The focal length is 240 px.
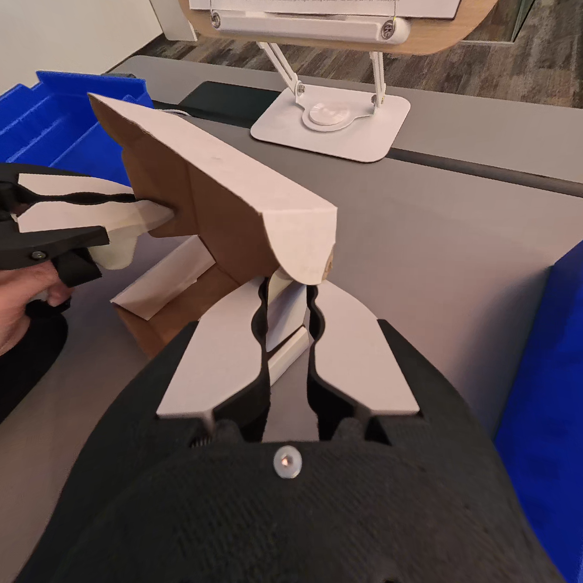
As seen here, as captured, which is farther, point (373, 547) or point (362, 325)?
point (362, 325)

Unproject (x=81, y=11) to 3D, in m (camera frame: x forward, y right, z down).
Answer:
(2.020, -1.734, -2.311)

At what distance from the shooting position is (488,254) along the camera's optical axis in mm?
261

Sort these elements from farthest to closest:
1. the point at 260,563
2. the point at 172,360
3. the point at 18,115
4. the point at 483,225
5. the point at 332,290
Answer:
the point at 18,115 → the point at 483,225 → the point at 332,290 → the point at 172,360 → the point at 260,563

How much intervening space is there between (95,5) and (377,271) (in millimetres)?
3483

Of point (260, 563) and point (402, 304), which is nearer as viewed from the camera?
point (260, 563)

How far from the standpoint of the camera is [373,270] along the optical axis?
26.9cm

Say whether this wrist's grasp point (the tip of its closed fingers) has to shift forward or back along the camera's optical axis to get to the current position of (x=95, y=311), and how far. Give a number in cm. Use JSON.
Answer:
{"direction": "forward", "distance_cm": 14.2}

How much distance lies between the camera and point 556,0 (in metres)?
1.935

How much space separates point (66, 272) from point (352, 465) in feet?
0.709

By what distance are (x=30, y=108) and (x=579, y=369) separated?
678 mm

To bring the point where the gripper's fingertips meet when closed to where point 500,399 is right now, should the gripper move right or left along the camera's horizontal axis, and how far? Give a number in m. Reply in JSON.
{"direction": "right", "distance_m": 0.174}

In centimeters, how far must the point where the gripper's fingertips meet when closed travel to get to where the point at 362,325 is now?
6.3

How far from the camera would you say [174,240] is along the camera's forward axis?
0.322 m

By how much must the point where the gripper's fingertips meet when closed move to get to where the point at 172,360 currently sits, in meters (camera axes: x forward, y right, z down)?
(-0.067, -0.037, 0.029)

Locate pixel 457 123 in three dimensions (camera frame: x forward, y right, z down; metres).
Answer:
(0.359, 0.244, -0.246)

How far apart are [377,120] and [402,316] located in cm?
32.0

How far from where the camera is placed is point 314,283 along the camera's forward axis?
113mm

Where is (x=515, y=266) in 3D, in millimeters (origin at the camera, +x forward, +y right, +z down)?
(252, 231, -26)

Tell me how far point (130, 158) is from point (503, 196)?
1.262 ft

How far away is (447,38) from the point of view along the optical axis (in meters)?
0.213

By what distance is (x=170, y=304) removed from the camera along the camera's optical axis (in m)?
0.278

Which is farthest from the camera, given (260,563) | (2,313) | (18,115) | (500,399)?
(18,115)

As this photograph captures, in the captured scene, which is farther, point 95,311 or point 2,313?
point 95,311

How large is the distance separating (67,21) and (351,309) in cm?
340.7

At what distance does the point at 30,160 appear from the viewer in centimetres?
37.5

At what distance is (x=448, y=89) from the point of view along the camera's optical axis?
1.590 m
